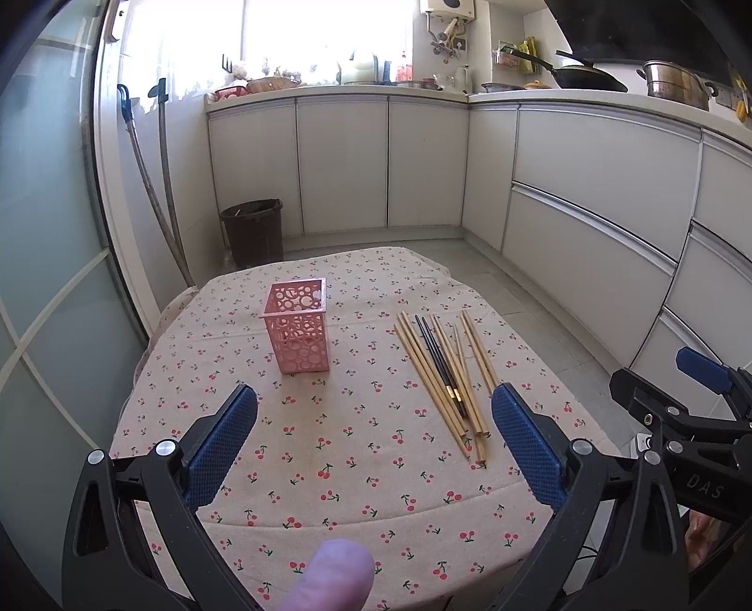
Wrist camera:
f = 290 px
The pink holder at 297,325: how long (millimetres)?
Approx. 124 millimetres
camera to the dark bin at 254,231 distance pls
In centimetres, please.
Approx. 98.6 centimetres
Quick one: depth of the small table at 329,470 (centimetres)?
Approx. 25.5 centimetres
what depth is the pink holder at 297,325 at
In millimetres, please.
Approx. 325 millimetres
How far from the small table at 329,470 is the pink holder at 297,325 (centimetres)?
Approx. 16.5 centimetres
